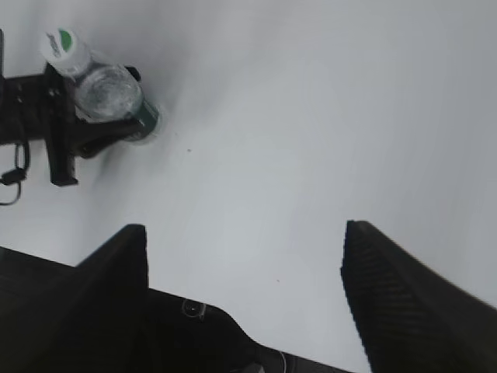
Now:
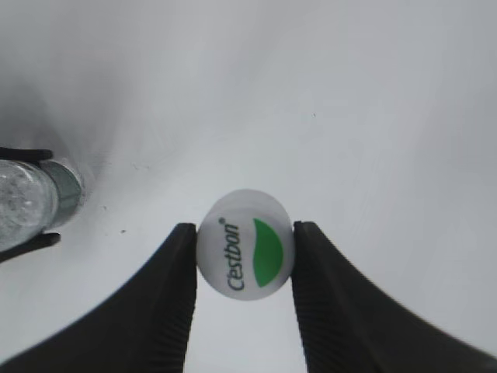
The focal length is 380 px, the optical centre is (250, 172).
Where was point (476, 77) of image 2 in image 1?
[448, 30]
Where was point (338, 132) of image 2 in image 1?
[345, 80]
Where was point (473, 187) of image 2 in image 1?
[464, 110]
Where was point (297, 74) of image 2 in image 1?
[310, 46]
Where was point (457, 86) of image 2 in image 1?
[433, 38]
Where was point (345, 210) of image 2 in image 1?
[357, 137]
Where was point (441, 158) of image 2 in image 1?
[431, 90]
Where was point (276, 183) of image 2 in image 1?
[301, 120]
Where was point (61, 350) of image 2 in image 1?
on the gripper
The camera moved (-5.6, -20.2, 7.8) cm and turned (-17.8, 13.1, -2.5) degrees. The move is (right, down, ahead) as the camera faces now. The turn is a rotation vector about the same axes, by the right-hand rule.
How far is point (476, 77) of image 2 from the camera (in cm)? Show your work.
In image 1: (448, 30)
Lens distortion: small
Corrected for the turn = (448, 30) rotated by (17.8, -13.1, 2.5) degrees = (380, -96)
Shift in y = -96 - 77 = -173 px
Pixels from centre = -96 - 172 = -268 px
Depth = (focal length * move down - pixels from centre * move ahead) / shift = (380 * (-20.2) - (-268) * 7.8) / (-173) = (-7676 - (-2090.4)) / (-173) = -5585.6 / (-173) = 32.3 cm
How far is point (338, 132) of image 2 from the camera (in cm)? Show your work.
In image 1: (345, 80)
Lens distortion: small
Corrected for the turn = (345, 80) rotated by (17.8, -13.1, 2.5) degrees = (269, -52)
Shift in y = -52 - 132 = -184 px
Pixels from centre = -52 - 172 = -224 px
Depth = (focal length * move down - pixels from centre * move ahead) / shift = (380 * (-20.2) - (-224) * 7.8) / (-184) = (-7676 - (-1747.2)) / (-184) = -5928.8 / (-184) = 32.2 cm
